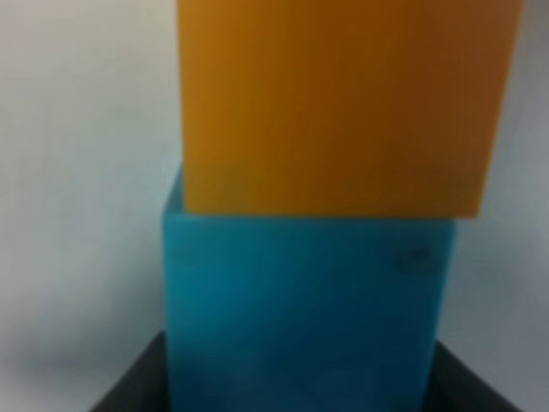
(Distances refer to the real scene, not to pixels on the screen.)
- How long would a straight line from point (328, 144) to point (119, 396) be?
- 5.1 centimeters
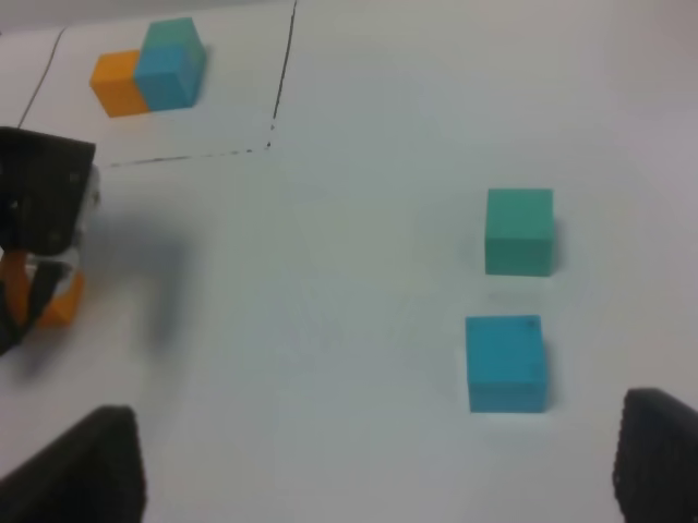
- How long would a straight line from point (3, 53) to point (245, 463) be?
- 54.3 centimeters
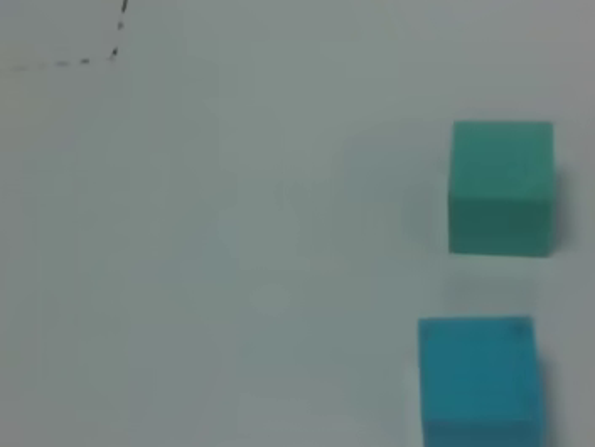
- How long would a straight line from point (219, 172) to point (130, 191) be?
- 4.3 centimeters
